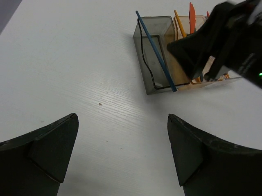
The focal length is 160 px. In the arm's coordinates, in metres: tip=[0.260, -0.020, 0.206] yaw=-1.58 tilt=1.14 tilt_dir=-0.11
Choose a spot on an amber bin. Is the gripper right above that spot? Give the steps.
Amber bin: at (186, 24)
Spot straight below the gripper: (105, 129)
Gap right in the image ≈ 0.181 m
Gap up in the image ≈ 0.251 m
Image right, in the arm's axes = (cos(yaw), sin(yaw)) = (cos(-1.58), sin(-1.58)) = (-0.009, -1.000)
Image up, in the arm's axes = (-sin(yaw), cos(yaw)) = (1.000, -0.009)
Move = gap right × image right + gap up × image up = 0.181 × (-0.009, -1.000) + 0.251 × (1.000, -0.009) = (0.249, -0.183) m
Target = tip + move = (0.260, -0.020) + (0.249, -0.183) = (0.509, -0.203) m
Distance to move = √(0.249² + (-0.183)²) = 0.309 m
Lined up (within 0.02 m)? 0.309 ≥ 0.02, so no
